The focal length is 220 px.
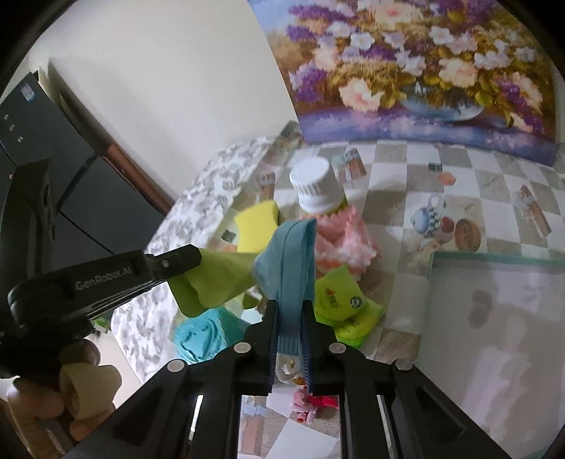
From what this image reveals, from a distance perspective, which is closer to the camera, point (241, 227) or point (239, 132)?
point (241, 227)

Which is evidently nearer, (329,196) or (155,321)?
(329,196)

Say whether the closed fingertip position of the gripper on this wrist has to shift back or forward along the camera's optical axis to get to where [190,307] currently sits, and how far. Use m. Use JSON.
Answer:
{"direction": "forward", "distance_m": 0.028}

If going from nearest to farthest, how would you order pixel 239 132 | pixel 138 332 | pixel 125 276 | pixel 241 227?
1. pixel 125 276
2. pixel 241 227
3. pixel 138 332
4. pixel 239 132

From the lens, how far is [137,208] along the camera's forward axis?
1.172 metres

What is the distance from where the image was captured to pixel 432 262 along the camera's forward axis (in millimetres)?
185

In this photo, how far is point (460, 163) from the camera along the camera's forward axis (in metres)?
0.254

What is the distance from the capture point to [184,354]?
0.186m

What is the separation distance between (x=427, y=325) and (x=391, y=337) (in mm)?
41

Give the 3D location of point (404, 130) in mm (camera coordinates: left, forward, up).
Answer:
(-226, 324, 225)

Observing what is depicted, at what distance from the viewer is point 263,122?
56.1 centimetres

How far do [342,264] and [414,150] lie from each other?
0.276m

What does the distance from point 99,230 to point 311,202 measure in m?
1.351

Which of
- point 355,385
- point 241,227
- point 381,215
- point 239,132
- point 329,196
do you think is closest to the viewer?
point 355,385

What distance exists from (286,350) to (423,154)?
0.377 meters

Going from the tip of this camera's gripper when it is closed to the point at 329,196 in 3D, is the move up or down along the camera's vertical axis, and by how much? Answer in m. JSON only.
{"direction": "up", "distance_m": 0.096}

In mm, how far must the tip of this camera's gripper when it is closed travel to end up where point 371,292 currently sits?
142

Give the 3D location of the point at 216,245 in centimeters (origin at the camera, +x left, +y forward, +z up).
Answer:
(12.3, 37.0, 0.6)

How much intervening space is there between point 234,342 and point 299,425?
0.406ft

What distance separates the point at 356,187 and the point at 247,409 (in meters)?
0.356

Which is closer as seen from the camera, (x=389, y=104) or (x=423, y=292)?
(x=423, y=292)

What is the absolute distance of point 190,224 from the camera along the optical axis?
49.1cm

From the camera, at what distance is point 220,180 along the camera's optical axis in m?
0.544

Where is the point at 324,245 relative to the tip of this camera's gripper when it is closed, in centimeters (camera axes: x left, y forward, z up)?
(-4.2, 11.3, 4.0)

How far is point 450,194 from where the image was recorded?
24.2 cm

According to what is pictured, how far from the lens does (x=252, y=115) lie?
0.551 m

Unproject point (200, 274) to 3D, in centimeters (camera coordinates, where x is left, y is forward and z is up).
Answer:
(6.9, 16.4, -2.1)
